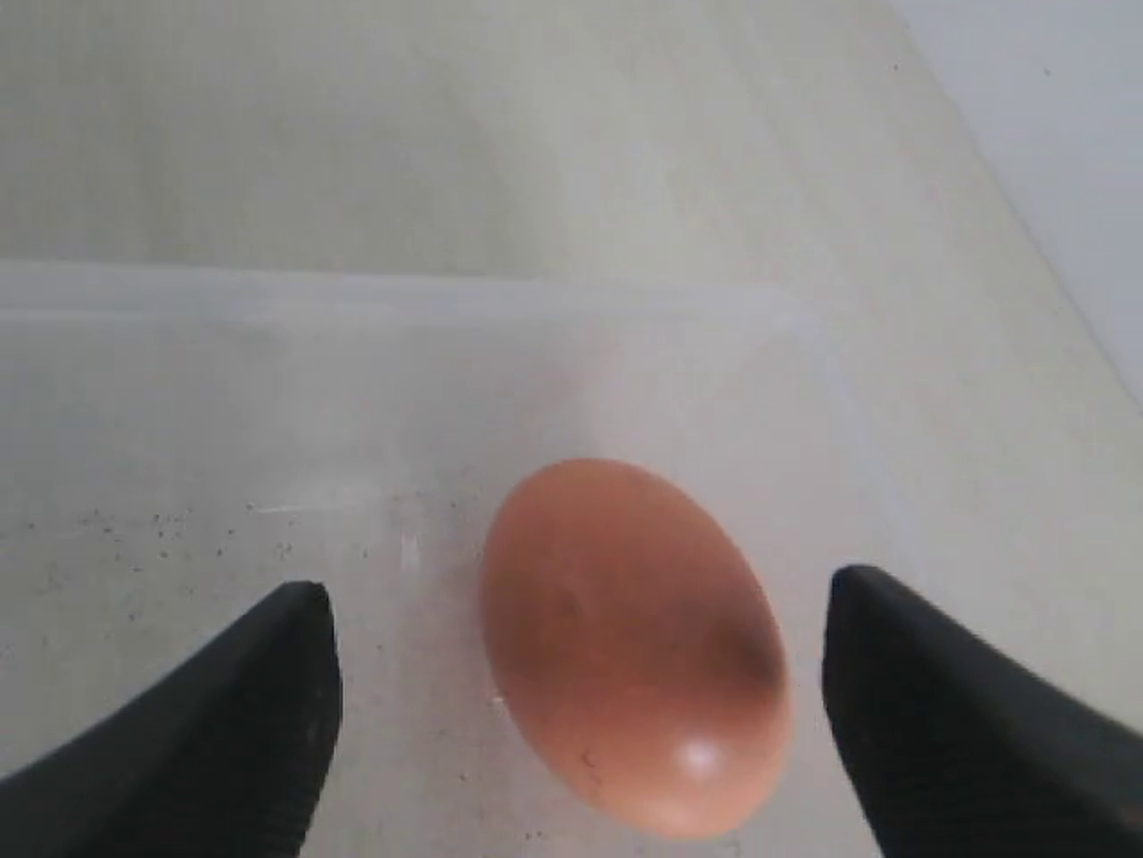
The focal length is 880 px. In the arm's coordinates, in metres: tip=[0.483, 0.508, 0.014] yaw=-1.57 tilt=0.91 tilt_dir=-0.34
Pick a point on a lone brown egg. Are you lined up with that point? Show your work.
Lone brown egg: pixel (634, 644)
Going straight down, the gripper lands at: (580, 642)
Offset right in the image ≈ 0.005 m
Offset up in the image ≈ 0.000 m
Image right, in the arm's axes = (cos(yaw), sin(yaw)) = (cos(-1.57), sin(-1.57)) = (0.001, -1.000)
Image up, in the arm's axes = (-sin(yaw), cos(yaw)) = (1.000, 0.001)
Move = offset right × image right + offset up × image up = 0.005 × (0.001, -1.000) + 0.000 × (1.000, 0.001) = (0.000, -0.005) m
Goal = tip + move = (0.483, 0.508) + (0.000, -0.005) = (0.483, 0.503) m
Length of the move = √(0.000² + (-0.005)²) = 0.005 m
Lined up (within 0.02 m)? 0.005 < 0.02, so yes
